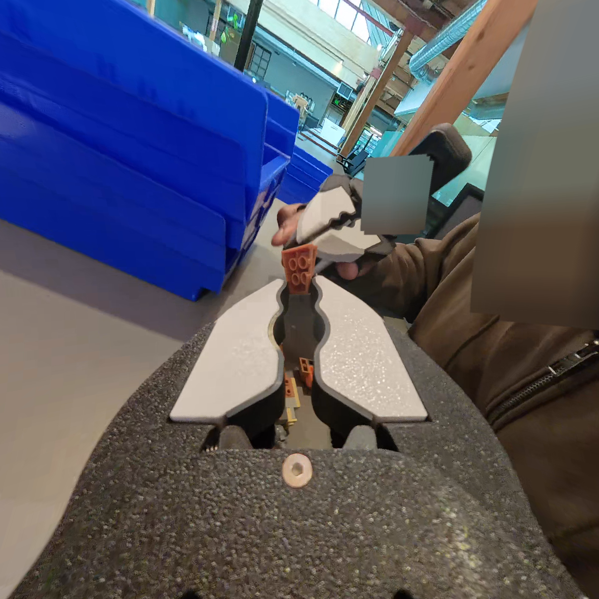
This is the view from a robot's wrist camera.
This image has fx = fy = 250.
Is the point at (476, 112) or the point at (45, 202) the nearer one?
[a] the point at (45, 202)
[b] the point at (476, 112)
a
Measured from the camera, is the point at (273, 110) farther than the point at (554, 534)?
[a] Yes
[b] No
a
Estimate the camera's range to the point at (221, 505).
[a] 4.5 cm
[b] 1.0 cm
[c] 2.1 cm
a
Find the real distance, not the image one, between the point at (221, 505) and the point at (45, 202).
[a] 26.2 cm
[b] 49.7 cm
a
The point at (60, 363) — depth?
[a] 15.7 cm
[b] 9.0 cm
a
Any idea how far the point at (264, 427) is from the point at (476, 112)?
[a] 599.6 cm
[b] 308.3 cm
a
